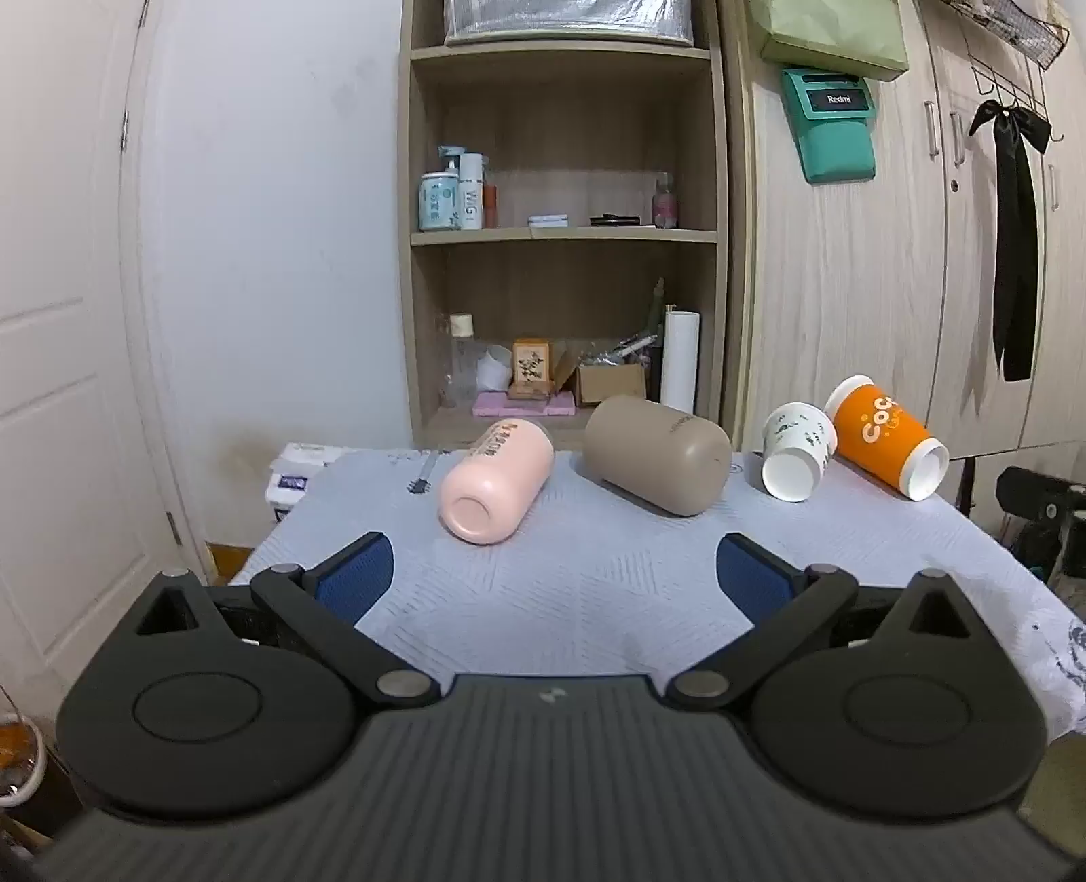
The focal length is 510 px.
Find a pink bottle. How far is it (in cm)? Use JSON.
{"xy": [488, 491], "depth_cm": 32.0}
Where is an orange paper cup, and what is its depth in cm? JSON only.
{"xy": [880, 436], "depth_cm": 39.8}
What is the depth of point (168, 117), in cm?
86.2
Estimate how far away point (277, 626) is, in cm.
7.5
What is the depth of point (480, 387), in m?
0.94
